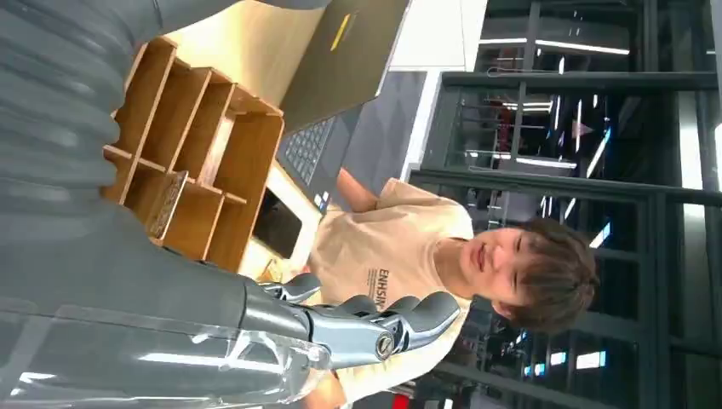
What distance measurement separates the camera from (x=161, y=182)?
305 mm

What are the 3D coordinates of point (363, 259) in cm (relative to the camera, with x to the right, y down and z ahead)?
(0.3, 13.8, 97.7)

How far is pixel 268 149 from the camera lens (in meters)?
0.372

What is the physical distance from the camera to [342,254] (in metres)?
1.000

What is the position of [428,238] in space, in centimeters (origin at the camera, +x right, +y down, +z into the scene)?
(16.9, 7.8, 93.4)

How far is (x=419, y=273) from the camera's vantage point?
0.921 m

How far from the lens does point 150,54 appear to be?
1.018 ft

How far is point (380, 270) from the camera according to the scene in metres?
0.955

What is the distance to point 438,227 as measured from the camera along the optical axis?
0.945m

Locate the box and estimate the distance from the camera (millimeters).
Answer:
(256, 162), 372 millimeters

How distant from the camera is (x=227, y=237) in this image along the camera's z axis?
357 millimetres
